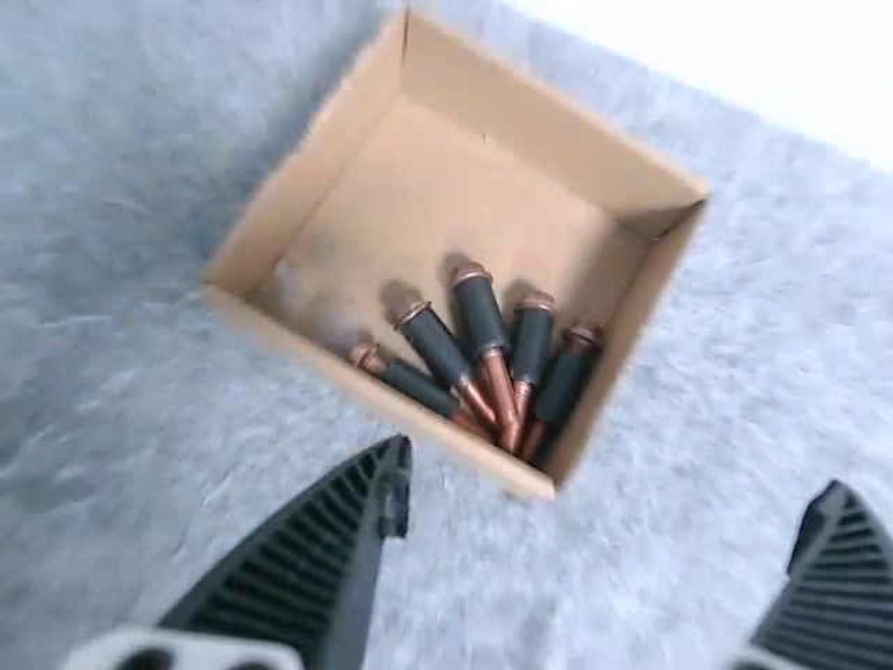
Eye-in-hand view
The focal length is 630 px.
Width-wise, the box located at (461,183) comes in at 15cm.
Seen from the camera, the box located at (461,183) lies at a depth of 30cm.
